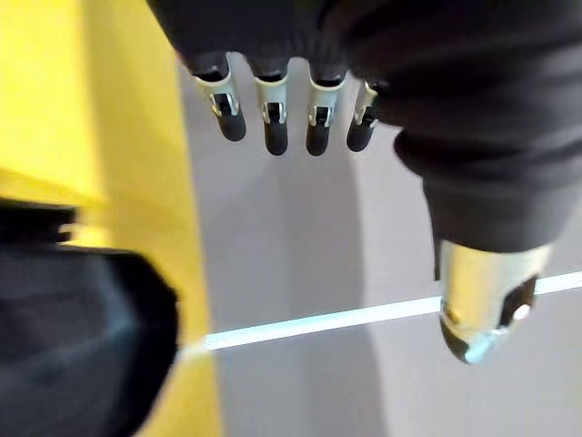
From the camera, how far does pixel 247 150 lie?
0.649 metres

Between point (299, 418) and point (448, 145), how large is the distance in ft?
2.302

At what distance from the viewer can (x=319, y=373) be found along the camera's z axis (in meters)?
0.624

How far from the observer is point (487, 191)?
6.4 centimetres

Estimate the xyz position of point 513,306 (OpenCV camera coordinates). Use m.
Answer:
(0.091, 0.030, 0.121)

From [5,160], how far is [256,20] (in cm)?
19.0

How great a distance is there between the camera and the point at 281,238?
0.641m

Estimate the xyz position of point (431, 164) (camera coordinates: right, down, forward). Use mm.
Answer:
(32, -17, 68)

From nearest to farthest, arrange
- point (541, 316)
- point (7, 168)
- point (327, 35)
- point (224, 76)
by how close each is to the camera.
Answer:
1. point (327, 35)
2. point (224, 76)
3. point (7, 168)
4. point (541, 316)

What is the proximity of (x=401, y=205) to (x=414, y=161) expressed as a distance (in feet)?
1.891

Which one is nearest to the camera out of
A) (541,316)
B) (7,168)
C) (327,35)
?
(327,35)

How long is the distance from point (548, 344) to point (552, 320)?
50 millimetres

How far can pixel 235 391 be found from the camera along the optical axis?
0.636 metres

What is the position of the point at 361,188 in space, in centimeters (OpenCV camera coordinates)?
(14.0, -10.3, 62.3)

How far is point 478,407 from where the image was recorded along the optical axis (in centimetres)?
59.5

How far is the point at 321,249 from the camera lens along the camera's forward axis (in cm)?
63.6

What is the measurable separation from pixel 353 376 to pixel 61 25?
0.686 meters

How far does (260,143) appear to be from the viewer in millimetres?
642

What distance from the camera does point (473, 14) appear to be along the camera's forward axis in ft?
0.201

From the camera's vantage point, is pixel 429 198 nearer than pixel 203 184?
Yes

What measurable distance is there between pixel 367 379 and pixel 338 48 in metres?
0.671

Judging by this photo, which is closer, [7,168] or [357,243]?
[7,168]

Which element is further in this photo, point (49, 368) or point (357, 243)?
point (357, 243)
